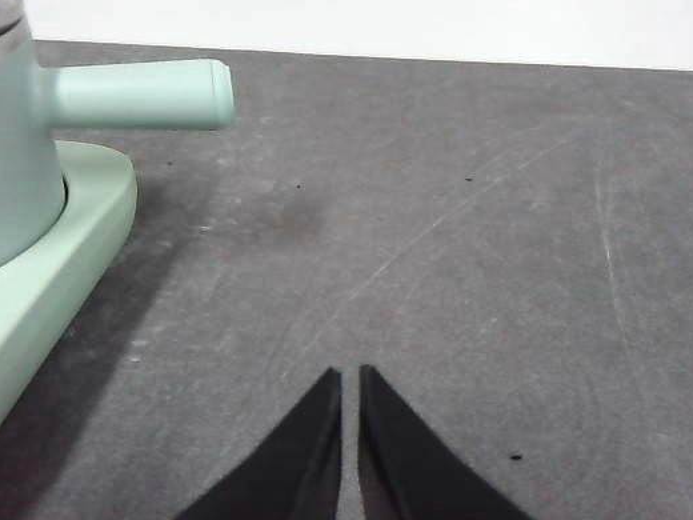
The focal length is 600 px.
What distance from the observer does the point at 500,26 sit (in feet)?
2.151

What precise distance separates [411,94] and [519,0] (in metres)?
0.172

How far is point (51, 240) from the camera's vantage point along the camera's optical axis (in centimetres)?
26.7

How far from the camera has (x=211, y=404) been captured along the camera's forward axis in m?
0.267

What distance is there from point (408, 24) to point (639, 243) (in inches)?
15.45

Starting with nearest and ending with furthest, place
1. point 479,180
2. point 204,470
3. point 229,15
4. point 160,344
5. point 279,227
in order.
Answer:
1. point 204,470
2. point 160,344
3. point 279,227
4. point 479,180
5. point 229,15

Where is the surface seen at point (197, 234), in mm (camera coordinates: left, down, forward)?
(93, -16, 377)

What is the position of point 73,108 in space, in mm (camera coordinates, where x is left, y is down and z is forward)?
(117, -65, 258)

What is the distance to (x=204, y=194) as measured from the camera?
0.417m

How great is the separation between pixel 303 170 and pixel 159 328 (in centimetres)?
19.0

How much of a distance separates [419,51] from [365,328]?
46.2 centimetres

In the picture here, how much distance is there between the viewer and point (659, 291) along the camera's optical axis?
0.344 metres

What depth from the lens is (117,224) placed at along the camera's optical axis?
0.999 ft

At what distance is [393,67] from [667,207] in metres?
0.342

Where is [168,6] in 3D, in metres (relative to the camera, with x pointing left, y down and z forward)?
(0.200, -0.286, 0.671)

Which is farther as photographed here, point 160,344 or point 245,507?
point 160,344

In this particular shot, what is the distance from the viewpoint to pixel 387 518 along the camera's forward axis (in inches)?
3.49

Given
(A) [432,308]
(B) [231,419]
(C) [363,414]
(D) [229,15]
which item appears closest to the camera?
(C) [363,414]

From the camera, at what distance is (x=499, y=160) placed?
477 millimetres

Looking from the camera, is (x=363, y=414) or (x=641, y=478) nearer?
(x=363, y=414)

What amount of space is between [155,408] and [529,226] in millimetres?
259

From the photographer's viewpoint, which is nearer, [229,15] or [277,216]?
[277,216]

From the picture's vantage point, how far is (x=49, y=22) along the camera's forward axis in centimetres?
68.9
